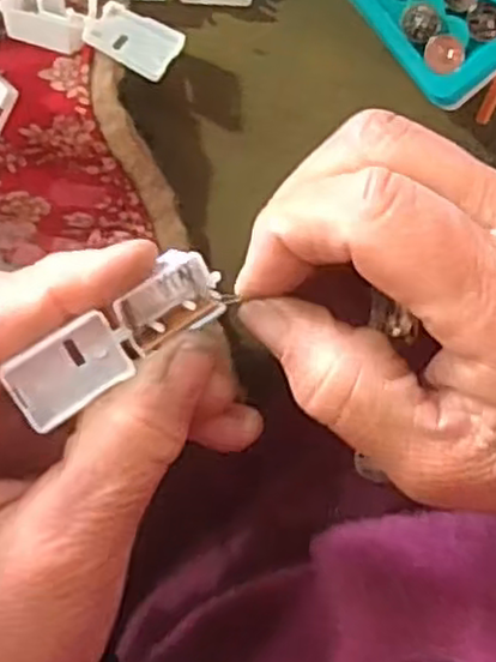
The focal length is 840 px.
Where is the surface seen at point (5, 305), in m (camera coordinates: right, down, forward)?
(-0.055, -0.007, 0.198)

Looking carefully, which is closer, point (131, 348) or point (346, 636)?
point (131, 348)

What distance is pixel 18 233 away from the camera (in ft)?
0.944

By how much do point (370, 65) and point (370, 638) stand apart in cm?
17.9

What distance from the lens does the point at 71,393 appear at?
8.34 inches

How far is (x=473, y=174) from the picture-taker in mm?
192

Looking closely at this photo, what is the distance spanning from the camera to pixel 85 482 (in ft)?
0.669

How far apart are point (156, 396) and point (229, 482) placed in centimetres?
21.9

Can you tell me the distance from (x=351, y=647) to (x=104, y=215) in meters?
0.153

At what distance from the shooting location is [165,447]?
21.0 cm

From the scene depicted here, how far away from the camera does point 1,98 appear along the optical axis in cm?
24.5

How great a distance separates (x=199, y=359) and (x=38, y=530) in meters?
0.053

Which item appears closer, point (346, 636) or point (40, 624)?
point (40, 624)

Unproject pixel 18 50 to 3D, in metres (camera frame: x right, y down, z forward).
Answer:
(-0.072, -0.088, 0.263)

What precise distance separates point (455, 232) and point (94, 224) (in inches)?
5.54

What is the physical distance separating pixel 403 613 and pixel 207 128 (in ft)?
0.545

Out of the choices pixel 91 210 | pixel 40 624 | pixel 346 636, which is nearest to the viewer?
pixel 40 624

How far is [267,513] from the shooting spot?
39.5 cm

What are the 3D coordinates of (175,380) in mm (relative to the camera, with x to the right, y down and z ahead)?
(-17, 12, 209)

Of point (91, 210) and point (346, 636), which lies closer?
point (346, 636)

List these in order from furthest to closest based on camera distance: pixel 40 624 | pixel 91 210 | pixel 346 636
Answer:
pixel 91 210 → pixel 346 636 → pixel 40 624

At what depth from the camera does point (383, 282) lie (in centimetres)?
18.5

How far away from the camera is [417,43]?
9.34 inches
